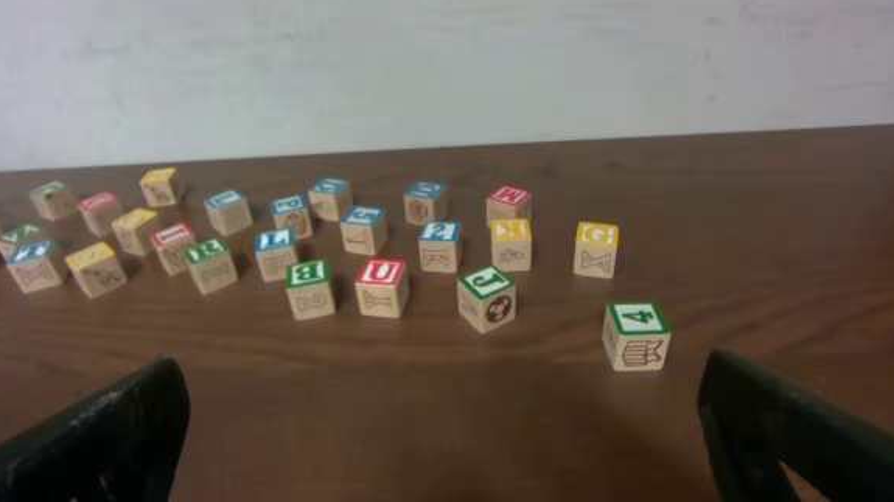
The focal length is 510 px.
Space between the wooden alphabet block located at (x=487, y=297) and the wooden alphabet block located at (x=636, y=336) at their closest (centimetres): 6
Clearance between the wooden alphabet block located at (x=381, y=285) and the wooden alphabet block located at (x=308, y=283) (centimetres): 2
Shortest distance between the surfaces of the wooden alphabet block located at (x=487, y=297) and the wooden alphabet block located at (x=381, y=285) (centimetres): 4
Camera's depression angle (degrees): 35
